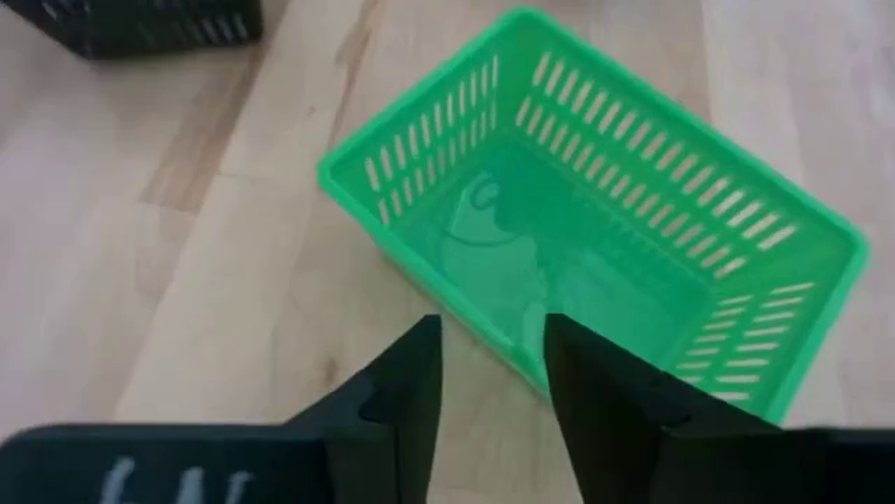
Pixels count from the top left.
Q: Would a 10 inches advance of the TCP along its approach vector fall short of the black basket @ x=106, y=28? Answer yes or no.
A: no
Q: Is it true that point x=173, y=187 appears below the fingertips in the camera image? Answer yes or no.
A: no
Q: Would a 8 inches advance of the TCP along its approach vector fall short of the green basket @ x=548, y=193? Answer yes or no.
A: no
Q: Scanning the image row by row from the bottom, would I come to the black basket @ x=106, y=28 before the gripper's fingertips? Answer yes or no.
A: no
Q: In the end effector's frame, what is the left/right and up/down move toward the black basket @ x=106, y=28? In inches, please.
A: 6.4 inches to the left, 3.1 inches up
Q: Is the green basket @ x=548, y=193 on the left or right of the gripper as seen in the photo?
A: right
